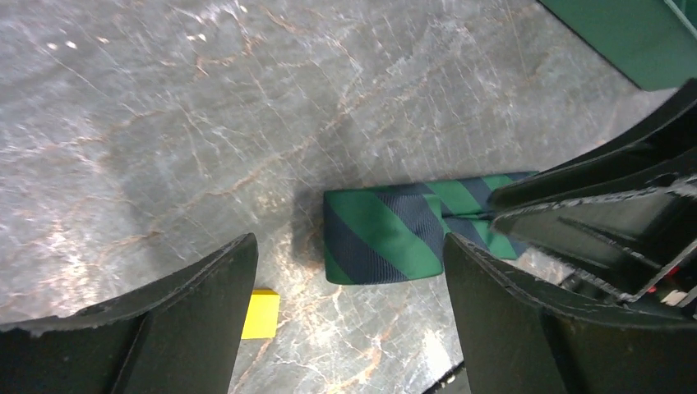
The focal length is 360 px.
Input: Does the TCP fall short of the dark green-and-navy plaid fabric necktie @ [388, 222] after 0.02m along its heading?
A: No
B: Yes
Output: B
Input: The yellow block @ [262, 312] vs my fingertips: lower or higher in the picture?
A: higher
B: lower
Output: B
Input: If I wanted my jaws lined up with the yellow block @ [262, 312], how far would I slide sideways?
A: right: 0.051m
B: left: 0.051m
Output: B
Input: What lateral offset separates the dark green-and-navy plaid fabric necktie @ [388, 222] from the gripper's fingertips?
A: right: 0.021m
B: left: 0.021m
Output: A
